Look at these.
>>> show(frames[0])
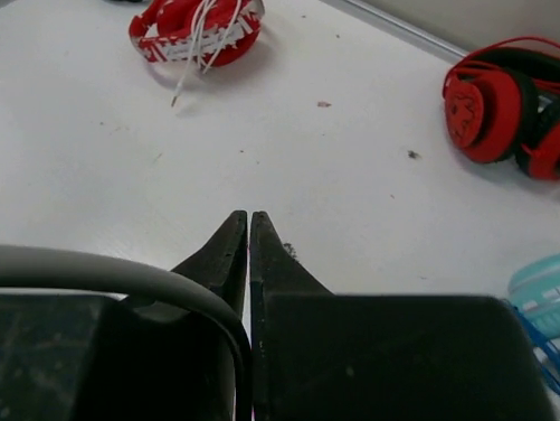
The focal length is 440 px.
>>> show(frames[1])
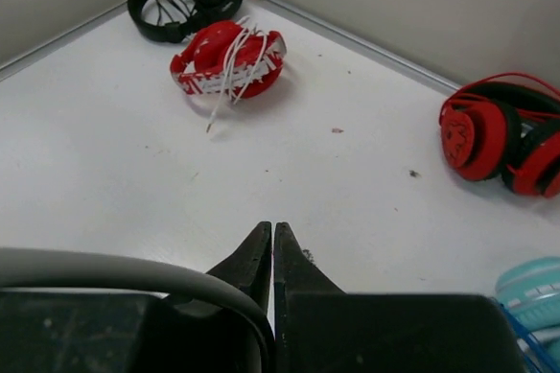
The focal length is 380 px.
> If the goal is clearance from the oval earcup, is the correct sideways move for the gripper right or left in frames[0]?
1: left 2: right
1
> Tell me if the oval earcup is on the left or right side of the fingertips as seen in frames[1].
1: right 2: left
1
